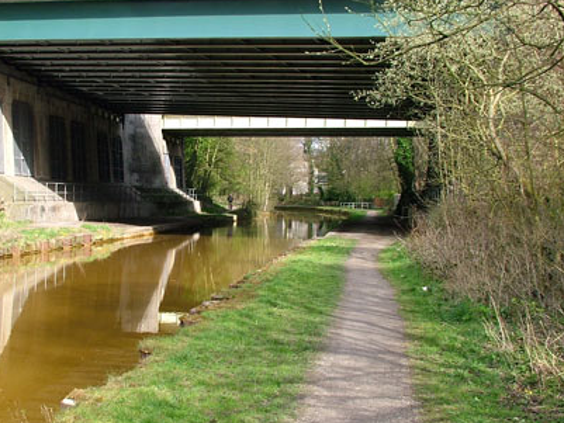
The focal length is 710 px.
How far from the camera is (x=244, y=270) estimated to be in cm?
1971

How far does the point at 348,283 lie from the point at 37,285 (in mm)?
6634

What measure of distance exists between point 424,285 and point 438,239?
1.87 meters

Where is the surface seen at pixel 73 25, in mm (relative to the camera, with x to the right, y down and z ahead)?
(-6801, -6083, 22916)

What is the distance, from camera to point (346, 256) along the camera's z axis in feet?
65.4

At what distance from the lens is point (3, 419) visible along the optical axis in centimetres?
645

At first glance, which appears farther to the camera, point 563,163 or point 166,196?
point 166,196

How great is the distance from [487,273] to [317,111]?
2999 centimetres

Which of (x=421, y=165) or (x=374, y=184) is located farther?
(x=374, y=184)

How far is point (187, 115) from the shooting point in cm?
4453

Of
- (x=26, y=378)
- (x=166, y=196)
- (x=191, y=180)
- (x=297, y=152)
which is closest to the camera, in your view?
(x=26, y=378)

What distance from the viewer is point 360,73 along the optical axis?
27.3 m

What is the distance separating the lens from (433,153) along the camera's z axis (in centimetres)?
2038

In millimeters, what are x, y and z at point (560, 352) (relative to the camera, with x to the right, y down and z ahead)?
(2606, 1332, 7059)

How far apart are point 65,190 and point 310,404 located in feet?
91.0

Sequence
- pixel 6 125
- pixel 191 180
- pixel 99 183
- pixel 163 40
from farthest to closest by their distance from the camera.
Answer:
pixel 191 180, pixel 99 183, pixel 6 125, pixel 163 40

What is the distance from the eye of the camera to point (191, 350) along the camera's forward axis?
7.81 metres

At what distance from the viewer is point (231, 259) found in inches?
911

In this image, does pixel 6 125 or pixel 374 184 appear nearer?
pixel 6 125

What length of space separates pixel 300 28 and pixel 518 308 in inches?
572

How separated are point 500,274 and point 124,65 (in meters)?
20.9

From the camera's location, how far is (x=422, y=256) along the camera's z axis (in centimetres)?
1585

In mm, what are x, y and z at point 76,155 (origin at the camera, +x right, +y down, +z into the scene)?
(-10345, -2851, 35216)
